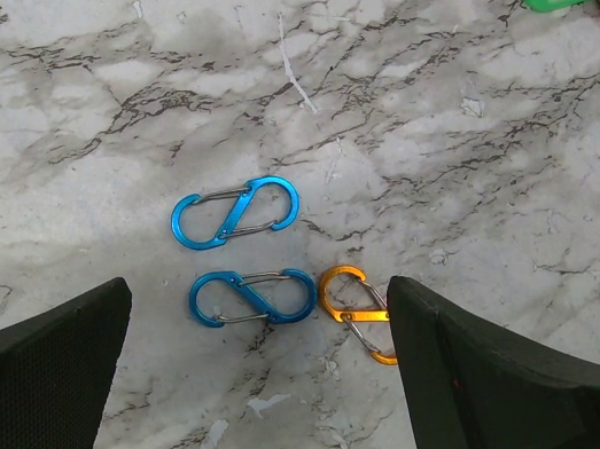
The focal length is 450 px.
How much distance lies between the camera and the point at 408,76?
0.197 meters

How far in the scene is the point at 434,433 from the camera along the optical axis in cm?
10.8

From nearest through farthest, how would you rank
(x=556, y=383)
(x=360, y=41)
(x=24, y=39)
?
1. (x=556, y=383)
2. (x=24, y=39)
3. (x=360, y=41)

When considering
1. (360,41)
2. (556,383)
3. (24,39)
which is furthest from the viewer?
(360,41)

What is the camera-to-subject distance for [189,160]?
0.179 metres

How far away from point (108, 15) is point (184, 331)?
0.128m

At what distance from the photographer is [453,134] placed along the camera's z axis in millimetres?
202

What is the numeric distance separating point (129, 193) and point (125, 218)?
0.010 meters

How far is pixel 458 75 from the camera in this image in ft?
0.663

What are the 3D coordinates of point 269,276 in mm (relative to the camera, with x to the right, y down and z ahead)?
(-13, 21, 181)

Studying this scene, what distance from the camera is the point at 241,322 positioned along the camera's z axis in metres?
0.184

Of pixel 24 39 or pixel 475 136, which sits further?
pixel 475 136

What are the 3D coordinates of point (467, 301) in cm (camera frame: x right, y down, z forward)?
(7.5, 3.5, 20.4)

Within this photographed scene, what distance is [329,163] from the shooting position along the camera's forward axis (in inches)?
7.51

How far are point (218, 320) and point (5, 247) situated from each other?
0.086 m

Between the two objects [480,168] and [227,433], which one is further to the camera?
[480,168]

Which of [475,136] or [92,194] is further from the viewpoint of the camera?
[475,136]

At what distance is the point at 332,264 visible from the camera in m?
0.192

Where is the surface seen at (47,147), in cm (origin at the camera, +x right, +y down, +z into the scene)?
(-9.7, -3.0, 16.8)

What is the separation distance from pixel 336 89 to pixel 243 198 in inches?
2.41

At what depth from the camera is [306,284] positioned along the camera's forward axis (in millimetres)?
184

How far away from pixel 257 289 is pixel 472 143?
0.115 meters
